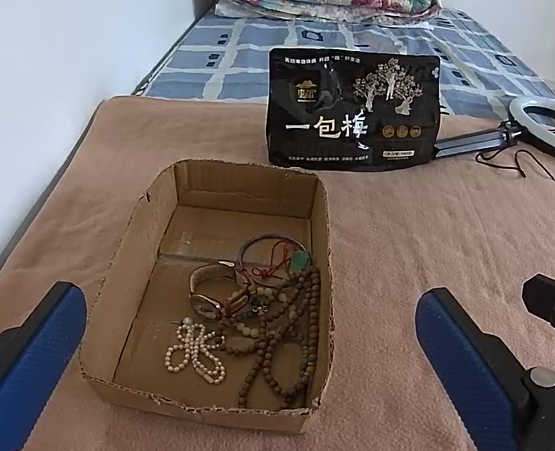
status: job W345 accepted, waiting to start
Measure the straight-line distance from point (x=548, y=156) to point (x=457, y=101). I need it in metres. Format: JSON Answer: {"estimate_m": 0.231}
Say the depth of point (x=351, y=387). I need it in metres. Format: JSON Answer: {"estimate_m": 0.316}
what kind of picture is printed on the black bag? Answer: it has pale trees printed on it.
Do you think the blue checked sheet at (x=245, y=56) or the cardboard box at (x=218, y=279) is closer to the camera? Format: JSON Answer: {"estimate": "cardboard box"}
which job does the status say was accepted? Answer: job W345
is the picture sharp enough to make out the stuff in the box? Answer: yes, it's fairly clear
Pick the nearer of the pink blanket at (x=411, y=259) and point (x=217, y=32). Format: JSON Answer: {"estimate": "pink blanket at (x=411, y=259)"}
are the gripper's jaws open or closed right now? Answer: open
